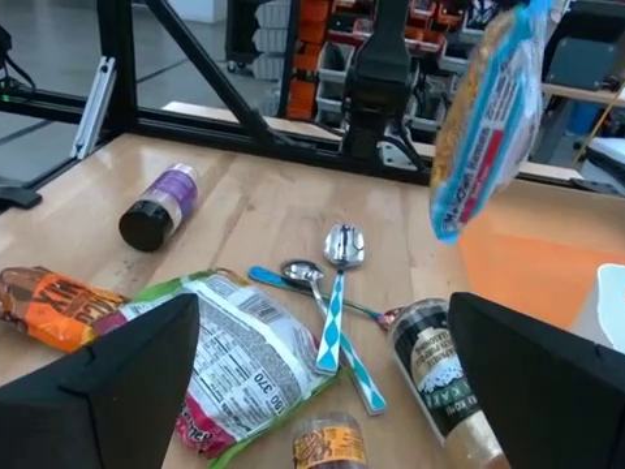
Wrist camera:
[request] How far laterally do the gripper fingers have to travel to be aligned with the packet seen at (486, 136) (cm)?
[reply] 10.5 to the right
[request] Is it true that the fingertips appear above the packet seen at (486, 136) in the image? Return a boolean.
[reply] False
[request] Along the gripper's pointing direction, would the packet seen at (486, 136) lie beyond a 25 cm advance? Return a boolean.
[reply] False
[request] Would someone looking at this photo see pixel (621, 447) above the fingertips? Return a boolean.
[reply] False
